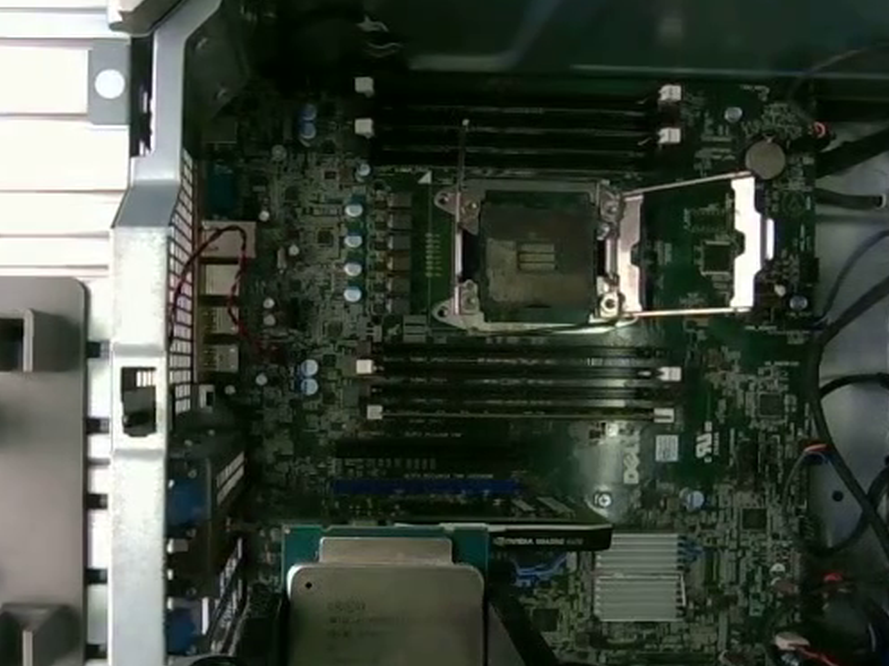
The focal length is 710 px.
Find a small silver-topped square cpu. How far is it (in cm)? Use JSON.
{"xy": [384, 656], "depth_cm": 15.3}
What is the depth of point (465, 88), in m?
0.355
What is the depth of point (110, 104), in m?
0.217
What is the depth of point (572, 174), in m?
0.356
